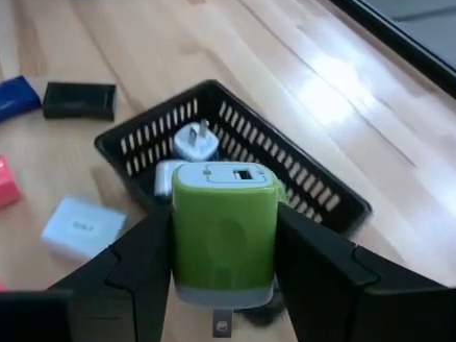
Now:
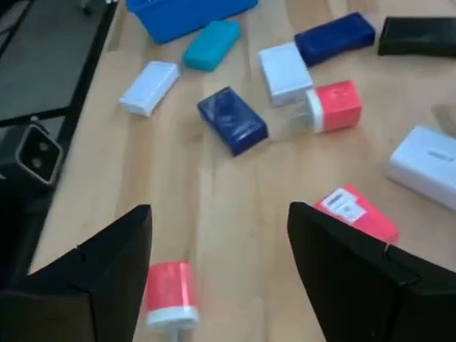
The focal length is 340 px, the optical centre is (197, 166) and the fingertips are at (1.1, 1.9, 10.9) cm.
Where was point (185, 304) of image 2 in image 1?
out of view
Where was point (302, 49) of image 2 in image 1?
out of view
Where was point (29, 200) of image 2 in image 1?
out of view
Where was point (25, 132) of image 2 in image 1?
out of view
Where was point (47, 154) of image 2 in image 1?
out of view
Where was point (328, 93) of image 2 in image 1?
out of view
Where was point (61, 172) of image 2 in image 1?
out of view
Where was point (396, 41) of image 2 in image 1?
[56, 106]
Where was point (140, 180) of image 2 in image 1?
out of view
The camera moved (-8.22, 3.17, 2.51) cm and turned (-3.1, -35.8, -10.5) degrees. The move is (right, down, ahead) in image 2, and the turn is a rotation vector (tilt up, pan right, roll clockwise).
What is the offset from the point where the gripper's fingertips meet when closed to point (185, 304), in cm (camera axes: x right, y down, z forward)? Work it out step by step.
Same point in image 1: out of view, so can't triangulate
Depth by eye ≈ 19.4 cm
Right of the camera = (x − centre x) × depth ÷ focal length = (185 − 197) × 19.4 ÷ 340 = -0.7 cm
Down from the camera = (y − centre y) × depth ÷ focal length = (304 − 166) × 19.4 ÷ 340 = 7.9 cm
Offset = (right, down, depth) − fingertips = (-0.7, 7.9, 19.4) − (1.1, 1.9, 10.9) = (-1.8, 6.0, 8.5) cm
Between the fingers? no
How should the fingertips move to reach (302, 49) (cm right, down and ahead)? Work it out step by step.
Same point in image 1: out of view, so can't triangulate
Depth by eye ≈ 30.9 cm
Right of the camera ≈ 9.7 cm
Down from the camera ≈ -10.7 cm
Offset = (right, down, depth) − fingertips = (9.7, -10.7, 30.9) − (1.1, 1.9, 10.9) = (8.6, -12.6, 20.0) cm
Between the fingers? no
